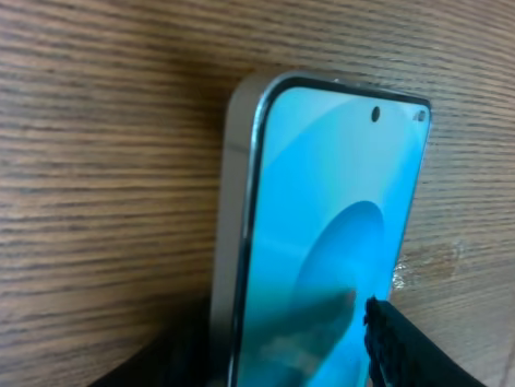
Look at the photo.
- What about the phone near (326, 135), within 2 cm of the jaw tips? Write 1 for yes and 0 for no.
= 0
